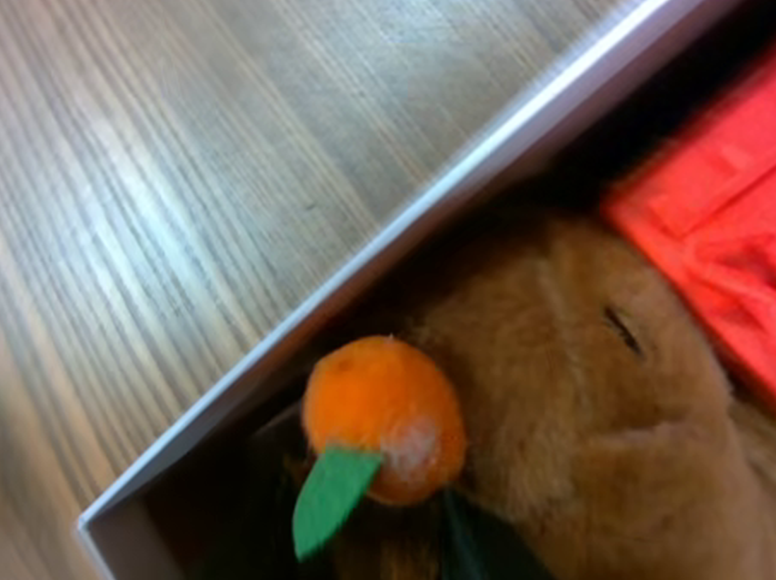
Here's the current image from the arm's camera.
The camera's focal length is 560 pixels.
<question>Is it wrong to say that the brown plush toy sits right of the green leaf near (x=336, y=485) from the camera's point of view?</question>
<answer>no</answer>
<question>To push the green leaf away from the brown plush toy, which side of the green leaf does my hand go on, right or left, from the camera's view?</question>
<answer>right</answer>
